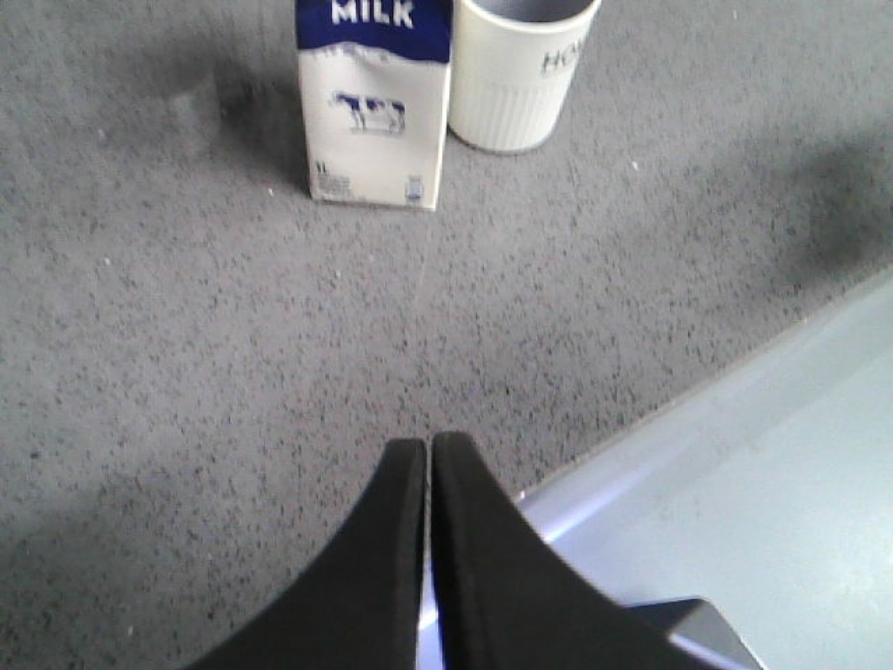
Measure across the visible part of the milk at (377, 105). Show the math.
Physical size: about 7.2 cm
Endpoints: (302, 105), (447, 105)
Size in pixels = 447 - 302 = 145 px
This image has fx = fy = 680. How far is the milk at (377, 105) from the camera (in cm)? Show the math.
Depth = focal length * physical size / size in pixels = 680 * 7.2 / 145 = 33.8 cm
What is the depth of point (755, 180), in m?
0.428
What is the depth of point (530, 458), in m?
0.331
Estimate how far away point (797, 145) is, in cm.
44.5
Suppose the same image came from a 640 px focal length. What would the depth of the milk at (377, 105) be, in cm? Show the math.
Depth = focal length * physical size / size in pixels = 640 * 7.2 / 145 = 31.8 cm
